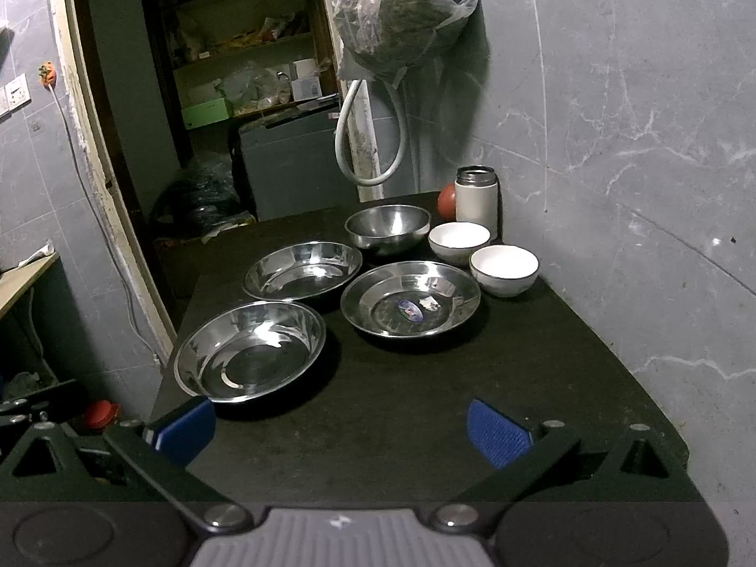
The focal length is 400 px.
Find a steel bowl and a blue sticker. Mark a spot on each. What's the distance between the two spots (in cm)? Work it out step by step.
Steel bowl: at (249, 351), depth ≈ 43.7 cm
Blue sticker: at (412, 312), depth ≈ 45.6 cm
Difference across the image ≈ 19.0 cm
Depth difference = 45.6 − 43.7 = 1.9 cm
Total distance = √(difference across the image² + depth difference²) = √(19.0² + 1.9²) = 19.1 cm
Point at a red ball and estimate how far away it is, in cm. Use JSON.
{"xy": [447, 197], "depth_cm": 62.3}
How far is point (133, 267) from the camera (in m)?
1.076
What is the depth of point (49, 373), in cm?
105.4
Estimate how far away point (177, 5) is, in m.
1.627
